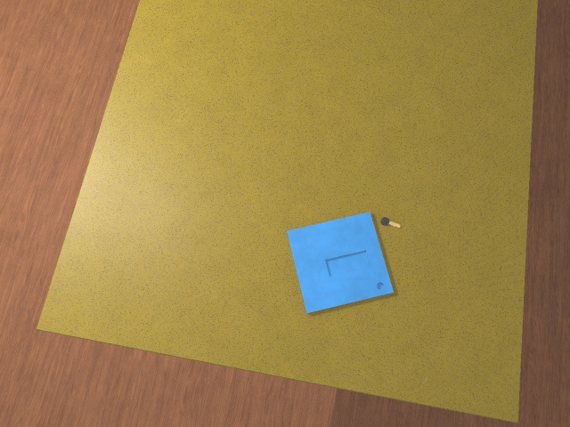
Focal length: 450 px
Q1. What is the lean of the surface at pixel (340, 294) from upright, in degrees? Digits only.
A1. 90

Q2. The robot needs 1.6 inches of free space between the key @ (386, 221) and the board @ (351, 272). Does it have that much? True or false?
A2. false

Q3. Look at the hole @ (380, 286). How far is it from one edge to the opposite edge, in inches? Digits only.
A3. 0.6

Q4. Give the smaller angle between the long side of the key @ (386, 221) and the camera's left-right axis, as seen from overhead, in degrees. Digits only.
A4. 13

